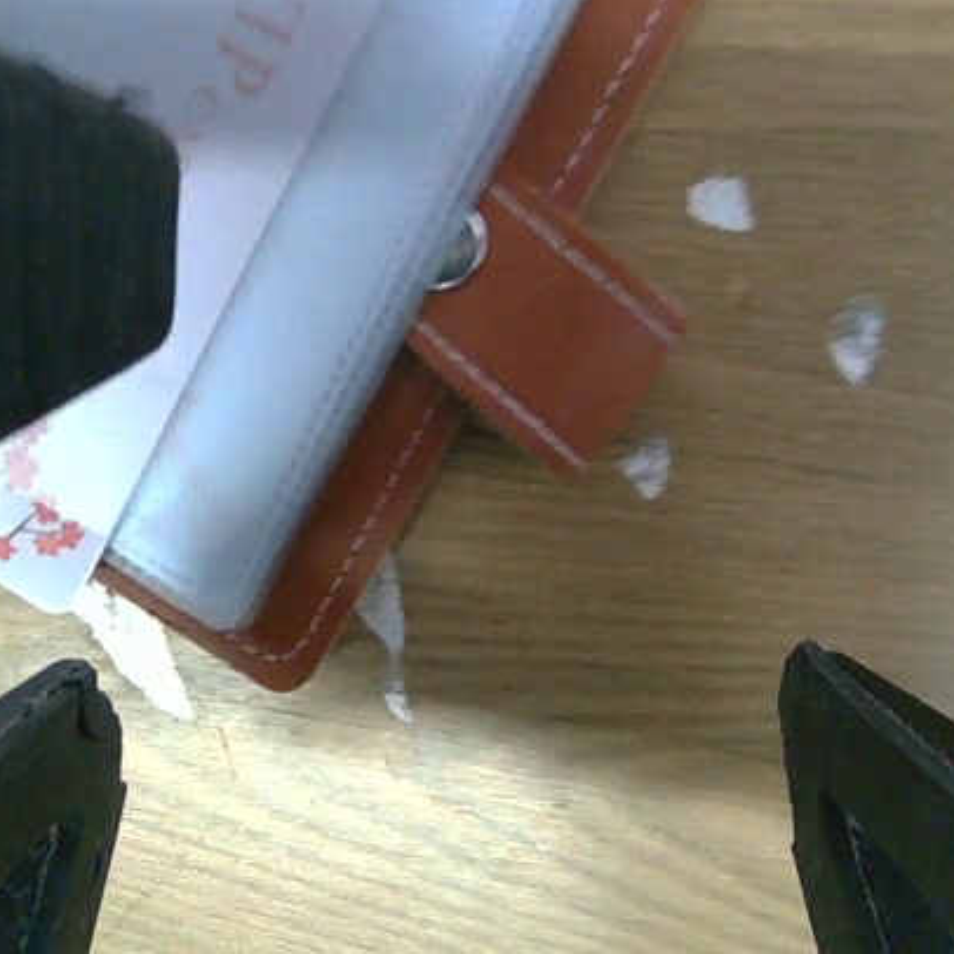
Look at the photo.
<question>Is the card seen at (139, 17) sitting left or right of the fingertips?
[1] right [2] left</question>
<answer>[2] left</answer>
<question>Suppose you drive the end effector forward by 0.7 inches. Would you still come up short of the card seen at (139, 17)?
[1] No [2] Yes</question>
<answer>[2] Yes</answer>
